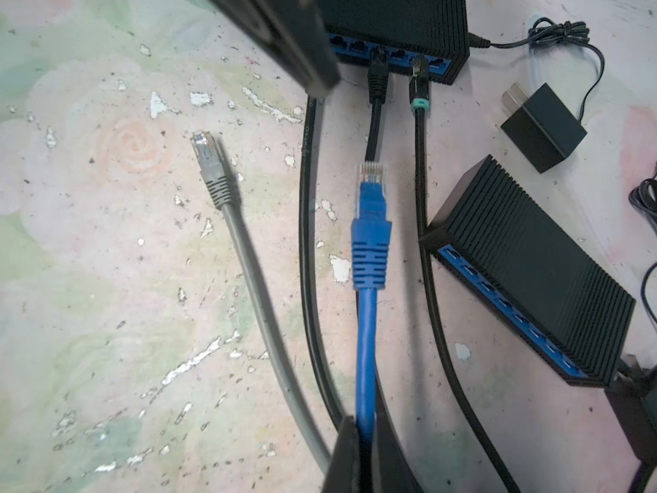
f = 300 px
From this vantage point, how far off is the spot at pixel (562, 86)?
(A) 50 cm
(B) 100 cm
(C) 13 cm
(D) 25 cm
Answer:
(D) 25 cm
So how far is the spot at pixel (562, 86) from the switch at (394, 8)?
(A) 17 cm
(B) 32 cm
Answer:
(A) 17 cm
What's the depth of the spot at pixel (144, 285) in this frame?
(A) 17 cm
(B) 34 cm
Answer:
(A) 17 cm
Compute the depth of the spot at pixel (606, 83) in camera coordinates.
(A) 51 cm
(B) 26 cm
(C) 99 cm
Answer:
(B) 26 cm
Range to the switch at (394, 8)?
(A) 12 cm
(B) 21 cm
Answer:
(B) 21 cm
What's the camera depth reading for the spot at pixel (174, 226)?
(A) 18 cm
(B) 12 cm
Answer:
(A) 18 cm
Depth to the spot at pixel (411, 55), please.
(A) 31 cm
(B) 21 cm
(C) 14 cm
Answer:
(B) 21 cm
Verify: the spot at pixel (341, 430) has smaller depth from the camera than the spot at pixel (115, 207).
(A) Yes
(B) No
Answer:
(A) Yes
